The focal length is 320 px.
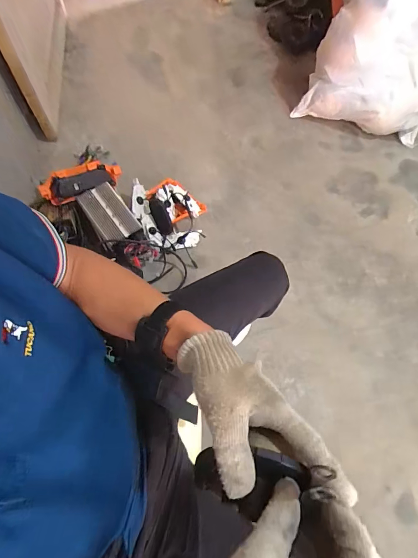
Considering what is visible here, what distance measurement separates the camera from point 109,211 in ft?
3.487

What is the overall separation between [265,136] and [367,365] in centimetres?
101.8

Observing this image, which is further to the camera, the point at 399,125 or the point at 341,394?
the point at 399,125

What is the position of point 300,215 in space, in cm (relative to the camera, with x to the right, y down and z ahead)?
(35.5, -24.6, 124.5)

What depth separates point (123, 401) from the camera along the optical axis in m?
0.426

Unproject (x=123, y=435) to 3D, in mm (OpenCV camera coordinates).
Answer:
(-106, 193, 396)

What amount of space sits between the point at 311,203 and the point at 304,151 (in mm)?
251

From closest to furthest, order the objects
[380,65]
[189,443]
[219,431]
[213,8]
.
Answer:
[219,431] → [189,443] → [380,65] → [213,8]

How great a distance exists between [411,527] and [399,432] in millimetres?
241

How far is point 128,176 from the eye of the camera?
1.484m

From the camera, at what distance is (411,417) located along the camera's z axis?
1.012 meters

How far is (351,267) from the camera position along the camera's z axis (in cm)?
117.9

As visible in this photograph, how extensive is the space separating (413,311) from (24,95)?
1562mm

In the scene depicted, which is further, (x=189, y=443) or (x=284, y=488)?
(x=189, y=443)

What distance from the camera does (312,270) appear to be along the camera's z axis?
1.175m

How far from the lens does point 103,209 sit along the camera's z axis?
1.061 m

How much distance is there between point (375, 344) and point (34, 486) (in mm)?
1089

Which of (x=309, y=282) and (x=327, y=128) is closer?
(x=309, y=282)

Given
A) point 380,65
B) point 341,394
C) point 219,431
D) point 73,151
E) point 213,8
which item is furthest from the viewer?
point 213,8

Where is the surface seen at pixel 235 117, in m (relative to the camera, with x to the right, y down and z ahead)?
(0.121, -0.725, 1.441)

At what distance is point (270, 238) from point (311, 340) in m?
0.405

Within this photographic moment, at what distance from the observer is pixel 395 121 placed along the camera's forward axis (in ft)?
4.335

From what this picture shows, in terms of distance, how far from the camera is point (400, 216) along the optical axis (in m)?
1.272
